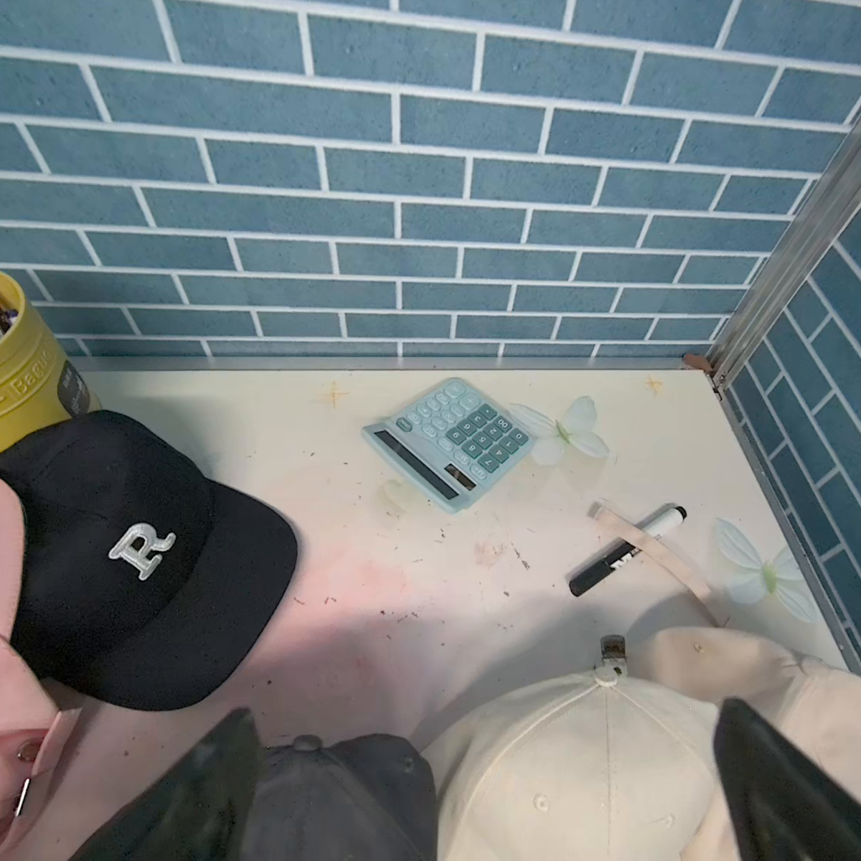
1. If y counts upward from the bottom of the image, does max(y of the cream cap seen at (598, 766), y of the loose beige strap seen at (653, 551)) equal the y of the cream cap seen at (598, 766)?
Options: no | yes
no
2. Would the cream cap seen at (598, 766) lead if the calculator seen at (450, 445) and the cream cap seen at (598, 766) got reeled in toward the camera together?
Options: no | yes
yes
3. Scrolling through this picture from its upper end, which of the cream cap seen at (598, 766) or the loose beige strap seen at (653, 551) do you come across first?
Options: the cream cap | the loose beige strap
the loose beige strap
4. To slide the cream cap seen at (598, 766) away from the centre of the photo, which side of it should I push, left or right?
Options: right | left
left
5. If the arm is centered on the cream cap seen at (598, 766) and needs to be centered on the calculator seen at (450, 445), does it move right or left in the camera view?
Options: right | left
left
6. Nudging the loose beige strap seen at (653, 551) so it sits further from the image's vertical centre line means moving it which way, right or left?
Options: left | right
right
